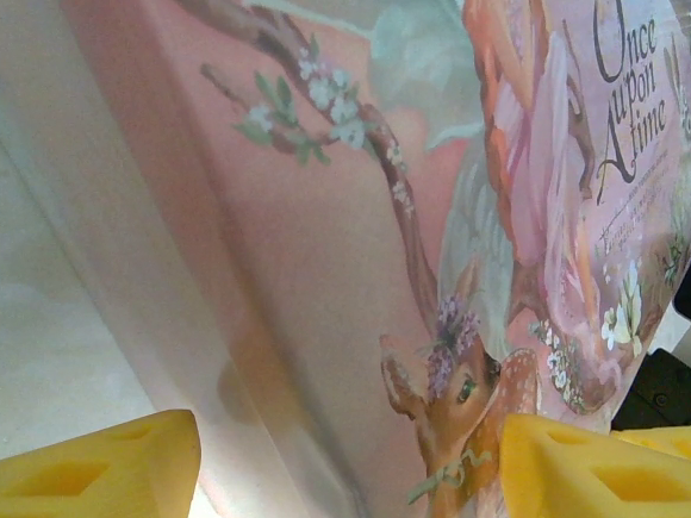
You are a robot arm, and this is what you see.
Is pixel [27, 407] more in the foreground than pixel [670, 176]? Yep
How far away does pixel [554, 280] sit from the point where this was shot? 105 millimeters
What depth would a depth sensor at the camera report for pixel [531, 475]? 78 millimeters
